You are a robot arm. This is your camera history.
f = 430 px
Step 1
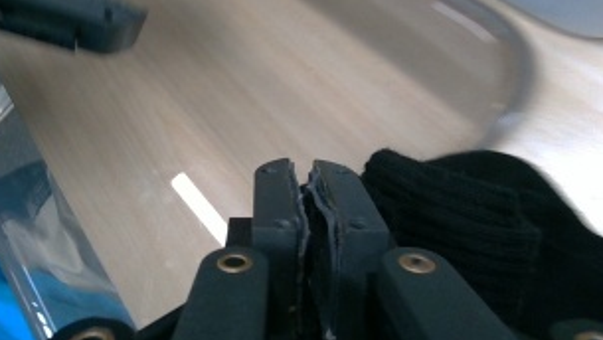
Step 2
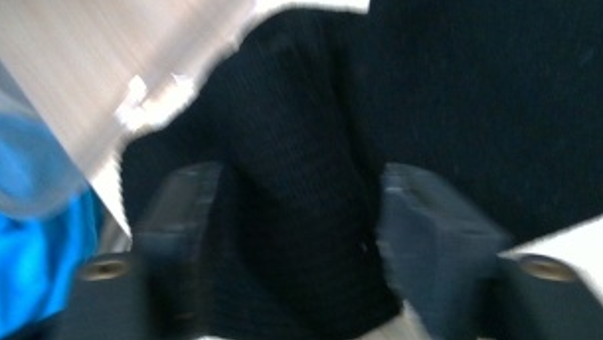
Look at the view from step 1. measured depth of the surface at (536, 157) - 15.5 cm
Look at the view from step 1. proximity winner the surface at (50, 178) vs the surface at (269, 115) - the surface at (269, 115)
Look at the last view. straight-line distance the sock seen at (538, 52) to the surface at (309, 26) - 6.1 cm
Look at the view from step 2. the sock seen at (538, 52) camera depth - 11.4 cm
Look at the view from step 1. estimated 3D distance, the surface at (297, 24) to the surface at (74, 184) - 13.7 cm
